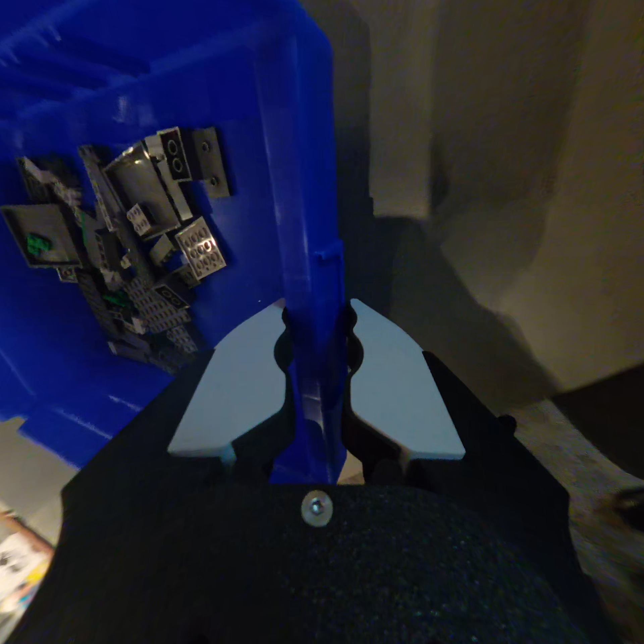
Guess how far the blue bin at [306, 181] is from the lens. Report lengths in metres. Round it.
~0.09 m

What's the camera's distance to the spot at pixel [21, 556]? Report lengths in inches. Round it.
~65 in

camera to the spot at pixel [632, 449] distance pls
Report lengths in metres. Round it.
~0.20 m

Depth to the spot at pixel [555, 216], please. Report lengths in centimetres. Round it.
~12 cm

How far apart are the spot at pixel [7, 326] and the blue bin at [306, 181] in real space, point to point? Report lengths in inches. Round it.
~12 in

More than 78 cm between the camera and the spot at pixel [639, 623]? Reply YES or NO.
YES

